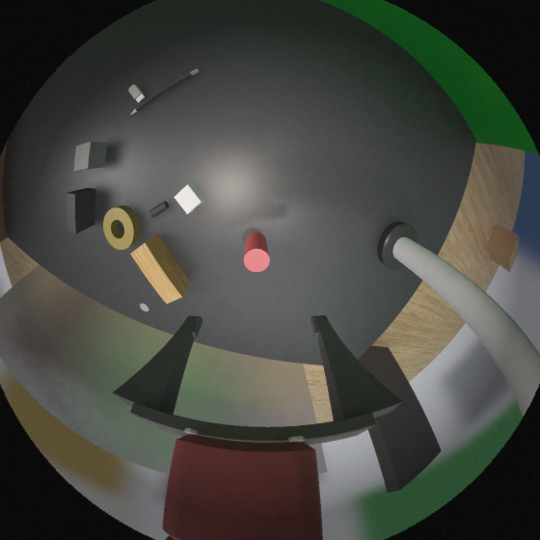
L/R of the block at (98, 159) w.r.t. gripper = left
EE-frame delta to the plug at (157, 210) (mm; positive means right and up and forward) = -150, 46, 152
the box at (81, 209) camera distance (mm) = 169
